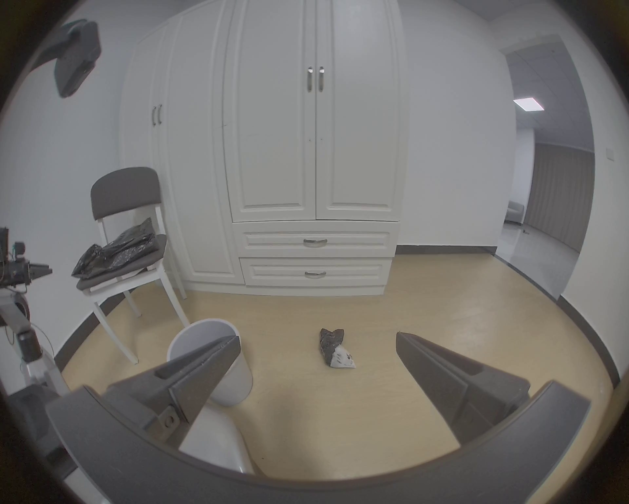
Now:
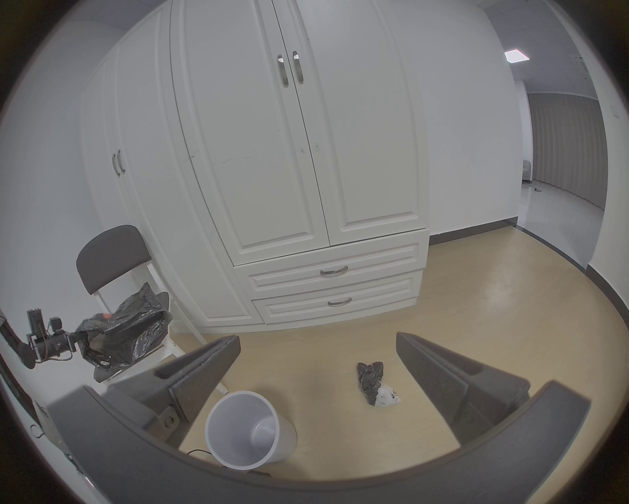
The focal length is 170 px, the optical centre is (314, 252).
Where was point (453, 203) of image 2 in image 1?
[435, 221]
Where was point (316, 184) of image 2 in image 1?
[314, 167]
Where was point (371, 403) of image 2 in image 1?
[328, 362]
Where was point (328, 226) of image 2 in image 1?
[317, 202]
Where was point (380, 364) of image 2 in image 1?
[341, 331]
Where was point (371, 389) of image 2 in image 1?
[329, 347]
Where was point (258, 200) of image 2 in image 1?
[267, 170]
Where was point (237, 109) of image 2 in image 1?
[268, 99]
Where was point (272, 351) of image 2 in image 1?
[246, 309]
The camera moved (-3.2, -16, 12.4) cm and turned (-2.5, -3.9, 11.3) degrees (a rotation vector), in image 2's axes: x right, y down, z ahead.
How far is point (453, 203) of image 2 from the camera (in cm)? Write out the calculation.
Same point in image 1: (435, 221)
Lens distortion: too large to triangulate
Depth ≈ 108.2 cm
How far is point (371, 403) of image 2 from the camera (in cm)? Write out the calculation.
Same point in image 1: (328, 362)
Lens distortion: too large to triangulate
Depth ≈ 45.0 cm
